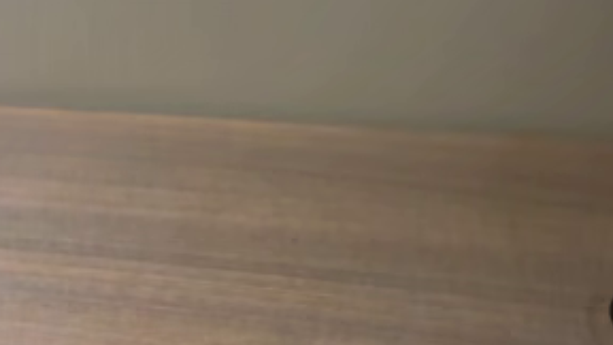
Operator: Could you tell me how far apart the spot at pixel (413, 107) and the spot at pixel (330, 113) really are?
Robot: Approx. 3.0 inches.
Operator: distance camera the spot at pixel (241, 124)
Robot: Approx. 24.9 inches.
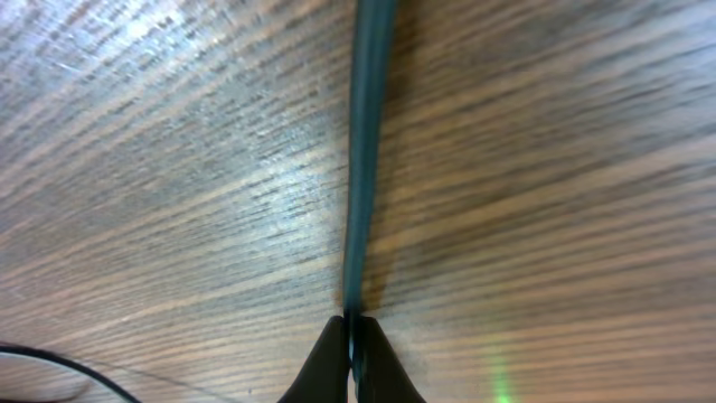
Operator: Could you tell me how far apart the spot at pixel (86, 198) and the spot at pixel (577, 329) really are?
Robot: Approx. 4.5 inches.
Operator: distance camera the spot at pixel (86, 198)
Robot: Approx. 2.8 inches.
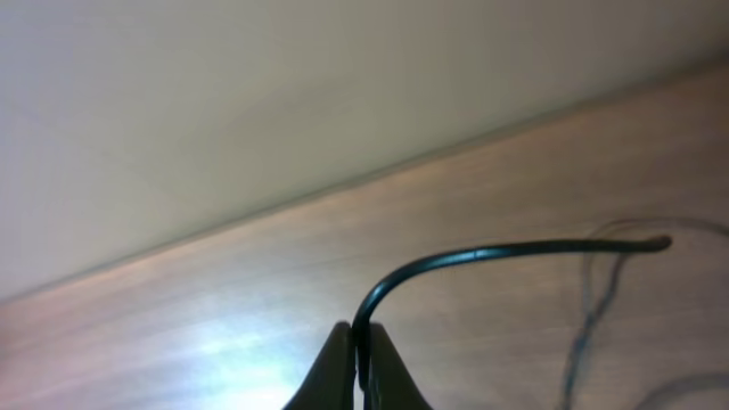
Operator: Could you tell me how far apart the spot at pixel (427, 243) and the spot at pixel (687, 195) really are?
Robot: Approx. 9.8 inches.
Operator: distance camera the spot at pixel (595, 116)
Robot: Approx. 16.0 inches.
